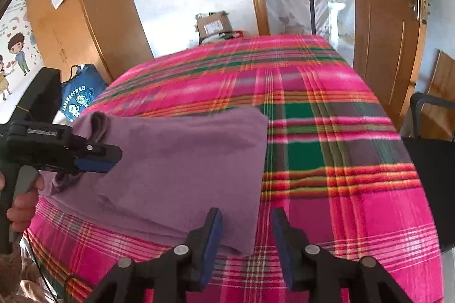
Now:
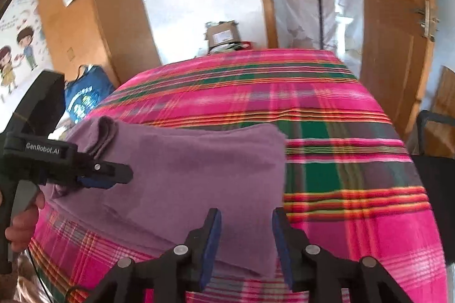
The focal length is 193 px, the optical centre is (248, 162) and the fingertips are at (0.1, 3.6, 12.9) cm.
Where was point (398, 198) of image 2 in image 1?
[385, 175]
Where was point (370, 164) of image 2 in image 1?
[355, 141]
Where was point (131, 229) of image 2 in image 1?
[124, 216]
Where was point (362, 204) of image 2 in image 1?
[347, 182]
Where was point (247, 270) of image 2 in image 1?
[229, 248]
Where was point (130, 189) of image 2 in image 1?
[122, 177]
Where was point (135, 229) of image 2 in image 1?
[129, 215]
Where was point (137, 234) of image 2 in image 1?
[130, 220]
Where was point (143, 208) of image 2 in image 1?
[135, 194]
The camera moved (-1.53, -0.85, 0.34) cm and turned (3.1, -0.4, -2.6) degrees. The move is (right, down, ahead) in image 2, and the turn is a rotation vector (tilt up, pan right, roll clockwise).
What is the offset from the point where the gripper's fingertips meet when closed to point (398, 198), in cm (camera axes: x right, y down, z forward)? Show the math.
In image 1: (385, 175)
Lens distortion: too large to triangulate
Estimated depth ≈ 13.9 cm
Right of the camera ≈ 14.1 cm
Down from the camera ≈ 3.4 cm
Offset = (right, down, depth) − fingertips = (14.1, 3.4, 13.9) − (0.1, 3.6, 12.9) = (14.0, -0.2, 1.0) cm
Would closing now pinch that exact spot? no
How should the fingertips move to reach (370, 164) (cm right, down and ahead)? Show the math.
In image 1: (355, 141)
Lens distortion: too large to triangulate
Estimated depth ≈ 17.3 cm
Right of the camera ≈ 12.7 cm
Down from the camera ≈ 0.2 cm
Offset = (right, down, depth) − fingertips = (12.7, 0.2, 17.3) − (0.1, 3.6, 12.9) = (12.6, -3.4, 4.4) cm
Would closing now pinch that exact spot? no
